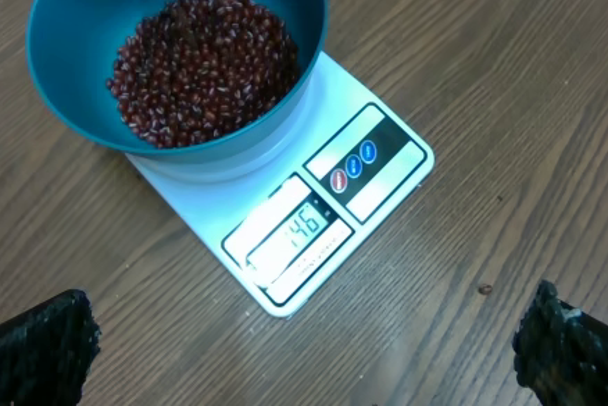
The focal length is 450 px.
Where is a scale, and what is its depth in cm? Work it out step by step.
Position in the image: (281, 205)
Edges: (203, 242), (362, 83)
Size in the image = √((362 - 203)² + (242 - 83)²) = 225 px
True size ≈ 15.2 cm
Depth = focal length · true size / size in the image = 450 · 15.2 / 225 = 30.4 cm
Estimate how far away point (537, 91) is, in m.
0.338
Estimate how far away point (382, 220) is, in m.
0.305
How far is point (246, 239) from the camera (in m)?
0.285
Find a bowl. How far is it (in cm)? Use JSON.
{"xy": [86, 14], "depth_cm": 28.4}
